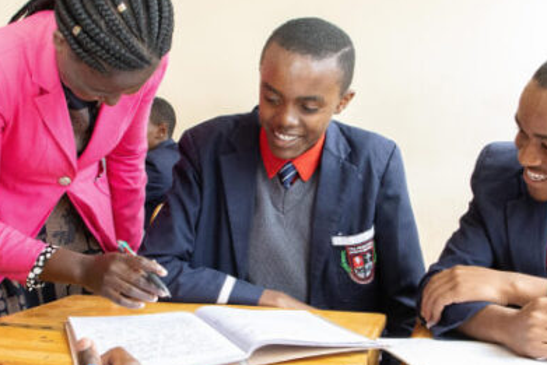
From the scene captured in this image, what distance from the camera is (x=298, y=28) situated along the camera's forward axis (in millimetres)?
1609

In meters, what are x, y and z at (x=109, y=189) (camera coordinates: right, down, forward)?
(-0.43, 0.02, 1.76)

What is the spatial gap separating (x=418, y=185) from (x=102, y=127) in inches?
86.3

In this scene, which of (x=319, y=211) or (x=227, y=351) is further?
(x=319, y=211)

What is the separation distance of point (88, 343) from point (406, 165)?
2716 millimetres

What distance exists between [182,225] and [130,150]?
0.24 metres

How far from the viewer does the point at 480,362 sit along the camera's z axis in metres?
1.01

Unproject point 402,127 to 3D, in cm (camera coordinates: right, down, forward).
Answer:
(65, -27, 339)

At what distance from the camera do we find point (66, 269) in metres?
1.33

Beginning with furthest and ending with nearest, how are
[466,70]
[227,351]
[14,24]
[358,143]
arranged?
[466,70], [358,143], [14,24], [227,351]

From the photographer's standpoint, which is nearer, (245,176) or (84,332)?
(84,332)

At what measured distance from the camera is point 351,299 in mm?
1662

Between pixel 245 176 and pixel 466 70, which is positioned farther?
pixel 466 70

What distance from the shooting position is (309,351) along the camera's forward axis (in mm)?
1059

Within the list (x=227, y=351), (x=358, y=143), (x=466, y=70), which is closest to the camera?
(x=227, y=351)

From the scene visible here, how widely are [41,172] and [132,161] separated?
0.30m

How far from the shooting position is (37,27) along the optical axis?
143 cm

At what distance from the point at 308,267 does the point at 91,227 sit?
0.54 m

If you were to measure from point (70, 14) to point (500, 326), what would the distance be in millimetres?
948

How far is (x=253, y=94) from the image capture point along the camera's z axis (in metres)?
3.55

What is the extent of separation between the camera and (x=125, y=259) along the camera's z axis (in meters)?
1.25

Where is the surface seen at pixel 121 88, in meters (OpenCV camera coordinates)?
(-0.29, -0.18, 1.30)

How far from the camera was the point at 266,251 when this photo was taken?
170 centimetres
